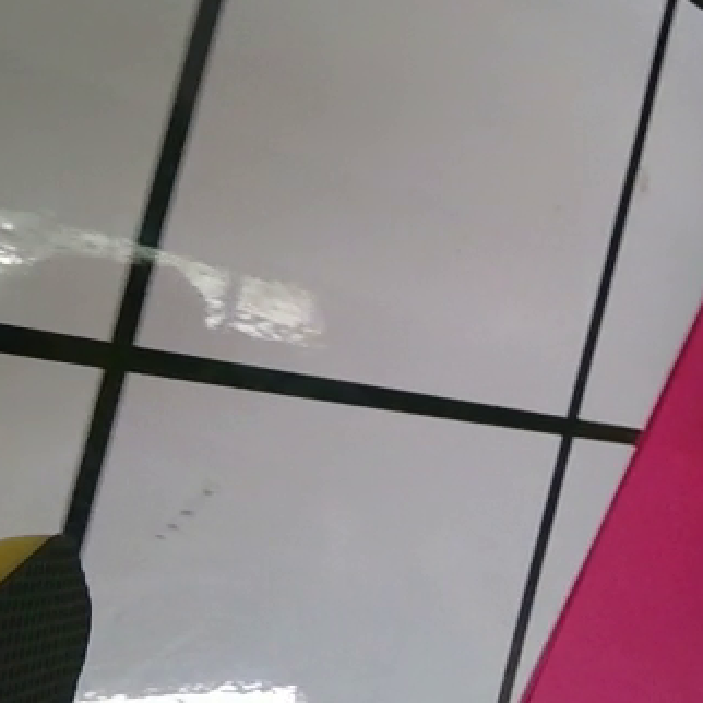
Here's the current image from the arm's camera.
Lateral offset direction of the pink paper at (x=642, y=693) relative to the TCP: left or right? Right
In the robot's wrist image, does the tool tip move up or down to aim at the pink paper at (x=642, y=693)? Down
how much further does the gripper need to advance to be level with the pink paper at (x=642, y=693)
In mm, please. 74 millimetres
